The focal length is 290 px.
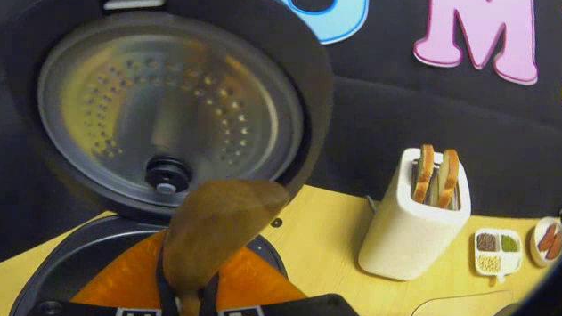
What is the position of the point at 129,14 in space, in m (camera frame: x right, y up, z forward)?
(-0.066, 0.074, 0.101)

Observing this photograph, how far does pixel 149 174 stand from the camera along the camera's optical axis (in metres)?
0.200

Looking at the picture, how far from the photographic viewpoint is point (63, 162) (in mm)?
177

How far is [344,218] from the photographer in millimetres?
562

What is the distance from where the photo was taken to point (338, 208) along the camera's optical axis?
0.588 m

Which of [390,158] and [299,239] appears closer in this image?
[299,239]

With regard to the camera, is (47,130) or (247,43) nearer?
(247,43)

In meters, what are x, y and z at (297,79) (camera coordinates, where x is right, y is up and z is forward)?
(0.010, 0.046, 0.148)

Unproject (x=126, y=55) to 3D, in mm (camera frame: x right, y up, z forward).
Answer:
(-81, 62, 127)

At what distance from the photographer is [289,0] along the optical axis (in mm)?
529

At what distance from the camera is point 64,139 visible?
0.539 feet

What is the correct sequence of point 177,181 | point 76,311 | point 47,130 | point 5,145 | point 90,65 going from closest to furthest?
point 76,311, point 90,65, point 47,130, point 177,181, point 5,145

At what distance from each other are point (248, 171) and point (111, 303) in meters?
0.152

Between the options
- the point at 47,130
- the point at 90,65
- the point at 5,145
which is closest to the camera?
the point at 90,65

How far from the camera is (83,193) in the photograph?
20.5 centimetres

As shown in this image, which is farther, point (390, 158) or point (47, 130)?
point (390, 158)

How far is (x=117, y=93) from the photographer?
0.150 meters

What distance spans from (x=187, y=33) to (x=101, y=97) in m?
0.079

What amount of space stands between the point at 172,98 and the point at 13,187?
39.34 inches

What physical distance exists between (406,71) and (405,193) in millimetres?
319

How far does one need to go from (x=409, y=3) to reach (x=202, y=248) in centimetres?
61.9

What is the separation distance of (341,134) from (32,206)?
109.1 centimetres

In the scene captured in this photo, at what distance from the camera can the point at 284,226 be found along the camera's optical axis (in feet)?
1.709
